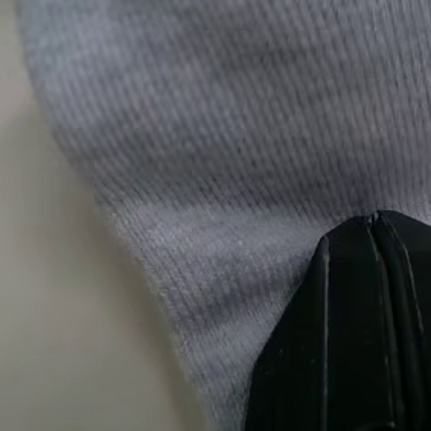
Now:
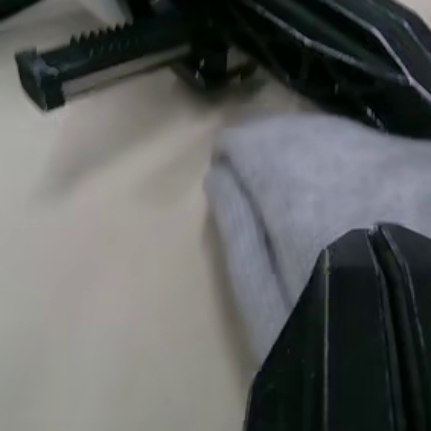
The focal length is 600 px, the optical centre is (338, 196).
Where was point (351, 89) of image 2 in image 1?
moved
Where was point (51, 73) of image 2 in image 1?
moved
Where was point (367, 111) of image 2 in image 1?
moved
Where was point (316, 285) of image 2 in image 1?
on the gripper
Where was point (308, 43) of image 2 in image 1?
moved
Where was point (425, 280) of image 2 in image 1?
on the gripper
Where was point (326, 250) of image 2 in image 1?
on the gripper
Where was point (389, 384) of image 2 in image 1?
on the gripper
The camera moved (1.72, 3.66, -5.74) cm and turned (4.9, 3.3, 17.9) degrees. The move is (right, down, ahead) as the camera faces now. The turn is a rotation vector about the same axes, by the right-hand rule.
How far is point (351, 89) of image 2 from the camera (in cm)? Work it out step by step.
Match in image 1: it moved, so can't triangulate
Estimated depth ≈ 14.6 cm
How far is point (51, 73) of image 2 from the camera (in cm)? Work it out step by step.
Match in image 1: it moved, so can't triangulate
Estimated depth ≈ 13.8 cm
